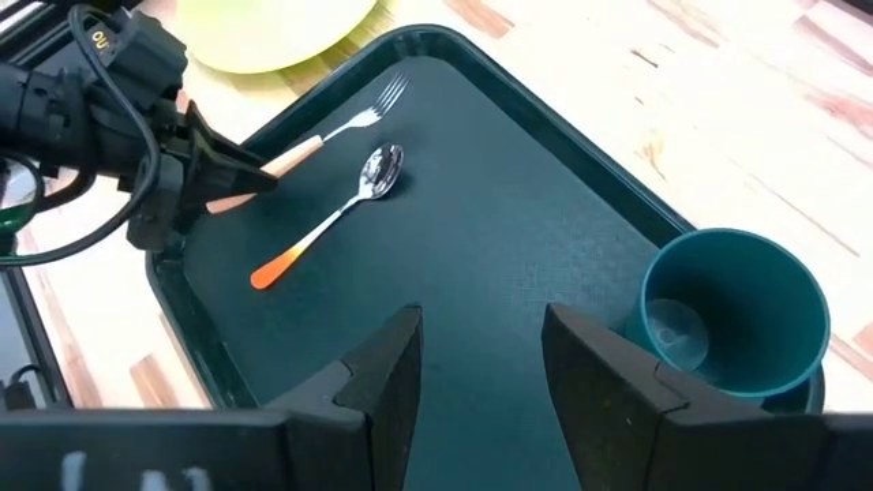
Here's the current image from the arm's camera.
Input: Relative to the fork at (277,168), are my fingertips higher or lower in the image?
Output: lower
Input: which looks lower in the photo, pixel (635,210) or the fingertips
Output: the fingertips
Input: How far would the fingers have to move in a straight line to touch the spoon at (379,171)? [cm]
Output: about 30.9 centimetres
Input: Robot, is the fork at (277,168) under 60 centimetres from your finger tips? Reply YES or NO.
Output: YES
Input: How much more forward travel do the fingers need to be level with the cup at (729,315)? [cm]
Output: about 15.7 centimetres
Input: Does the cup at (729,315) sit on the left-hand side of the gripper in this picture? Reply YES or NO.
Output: NO
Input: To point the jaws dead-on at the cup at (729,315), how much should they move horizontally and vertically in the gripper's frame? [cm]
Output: right: 17.4 centimetres, then down: 8.5 centimetres
